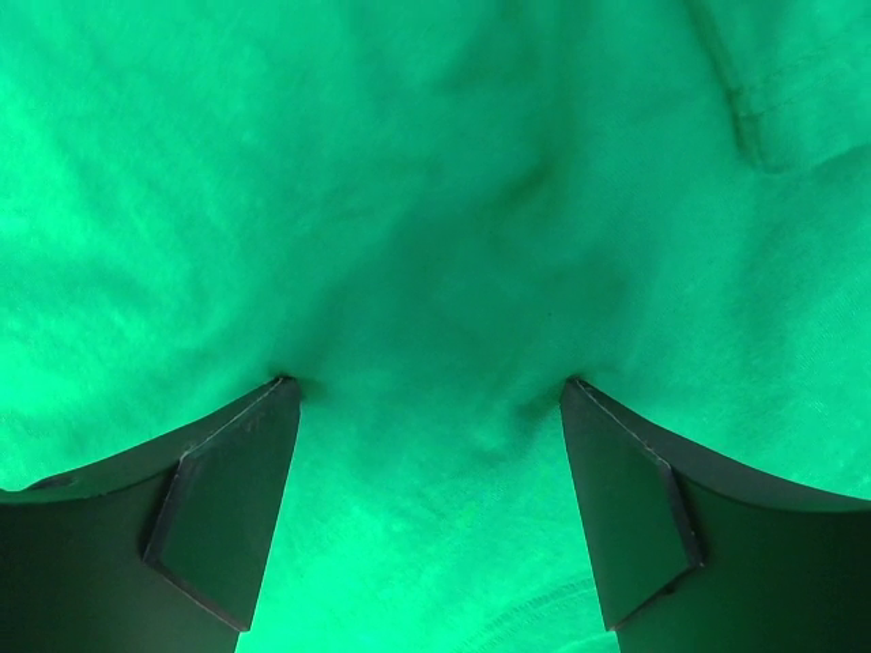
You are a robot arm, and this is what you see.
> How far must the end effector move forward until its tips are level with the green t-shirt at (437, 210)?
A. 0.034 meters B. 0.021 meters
B.
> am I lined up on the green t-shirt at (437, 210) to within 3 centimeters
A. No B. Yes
A.
